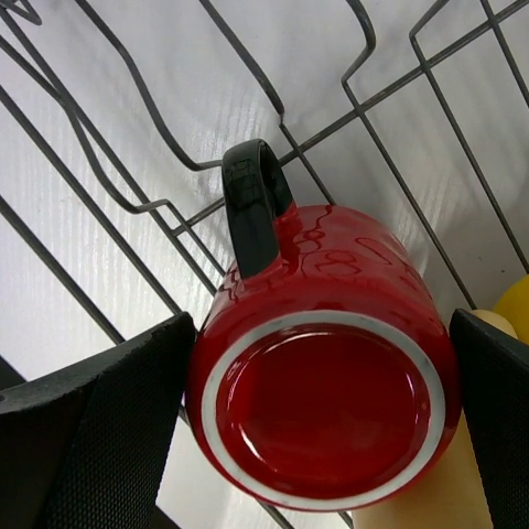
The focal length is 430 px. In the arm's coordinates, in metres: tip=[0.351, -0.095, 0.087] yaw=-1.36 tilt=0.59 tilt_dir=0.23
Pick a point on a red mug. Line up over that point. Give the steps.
Red mug: at (324, 391)
Going straight down, the gripper lands at: (317, 320)
Offset right in the image ≈ 0.003 m
Offset up in the image ≈ -0.007 m
Image right, in the arm's axes = (cos(yaw), sin(yaw)) = (cos(-1.36), sin(-1.36)) = (0.209, -0.978)
Image up, in the arm's axes = (-sin(yaw), cos(yaw)) = (0.978, 0.209)
Move = offset right × image right + offset up × image up = 0.003 × (0.209, -0.978) + (-0.007) × (0.978, 0.209) = (-0.006, -0.004) m
New position = tip + move = (0.351, -0.095) + (-0.006, -0.004) = (0.345, -0.099) m
Length of the move = √((-0.006)² + (-0.004)²) = 0.007 m
Lined up before moving (within 0.02 m)? 0.007 < 0.02, so yes
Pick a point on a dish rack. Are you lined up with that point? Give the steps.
Dish rack: at (19, 17)
Going straight down, the gripper lands at: (317, 320)
Offset right in the image ≈ -0.130 m
Offset up in the image ≈ 0.112 m
Image right, in the arm's axes = (cos(yaw), sin(yaw)) = (cos(-1.36), sin(-1.36)) = (0.209, -0.978)
Image up, in the arm's axes = (-sin(yaw), cos(yaw)) = (0.978, 0.209)
Move = offset right × image right + offset up × image up = -0.130 × (0.209, -0.978) + 0.112 × (0.978, 0.209) = (0.082, 0.151) m
New position = tip + move = (0.351, -0.095) + (0.082, 0.151) = (0.433, 0.056) m
Length of the move = √(0.082² + 0.151²) = 0.172 m
Lined up (within 0.02 m)? 0.172 ≥ 0.02, so no
